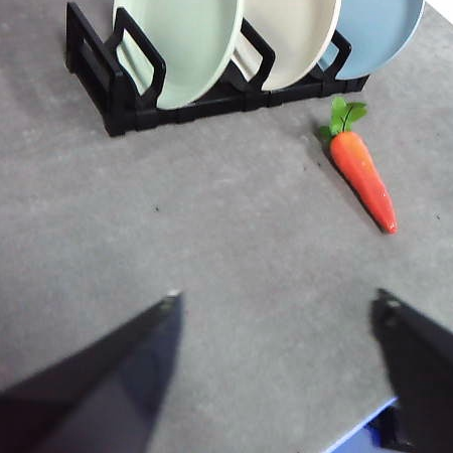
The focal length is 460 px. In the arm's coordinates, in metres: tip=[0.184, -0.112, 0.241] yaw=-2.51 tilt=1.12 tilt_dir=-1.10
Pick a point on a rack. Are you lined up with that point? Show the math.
Rack: at (116, 81)
Spot straight below the gripper: below the picture
Offset right in the picture ≈ -0.108 m
Offset up in the picture ≈ 0.316 m
Picture right, in the arm's axes = (cos(yaw), sin(yaw)) = (cos(-2.51), sin(-2.51)) = (-0.807, -0.590)
Picture up, in the arm's axes = (-sin(yaw), cos(yaw)) = (0.590, -0.807)
Move = offset right × picture right + offset up × picture up = -0.108 × (-0.807, -0.590) + 0.316 × (0.590, -0.807) = (0.274, -0.191) m
New position = tip + move = (0.184, -0.112) + (0.274, -0.191) = (0.458, -0.303) m
Distance to move = √(0.274² + (-0.191)²) = 0.334 m
Lined up (within 0.02 m)? 0.334 ≥ 0.02, so no
